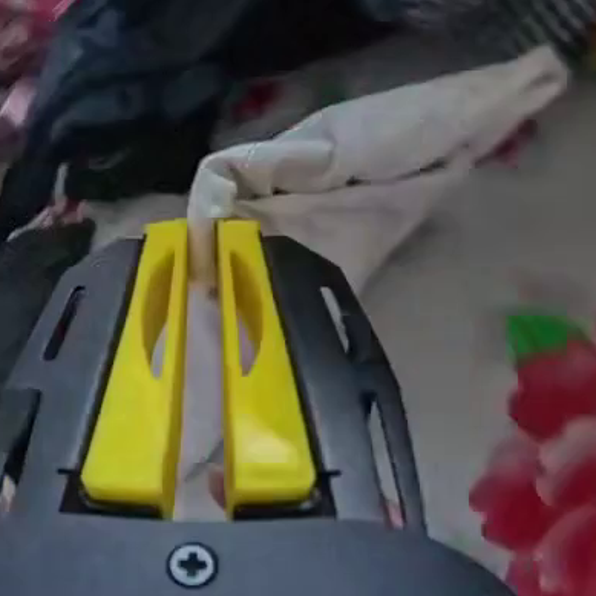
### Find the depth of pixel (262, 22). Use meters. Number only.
0.405

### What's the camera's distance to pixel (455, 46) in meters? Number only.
0.382

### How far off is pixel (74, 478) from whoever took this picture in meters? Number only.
0.060

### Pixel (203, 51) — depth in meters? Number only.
0.435

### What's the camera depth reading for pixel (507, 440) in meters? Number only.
0.262

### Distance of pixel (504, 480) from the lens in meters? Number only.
0.254

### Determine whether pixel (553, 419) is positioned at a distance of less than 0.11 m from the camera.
No.

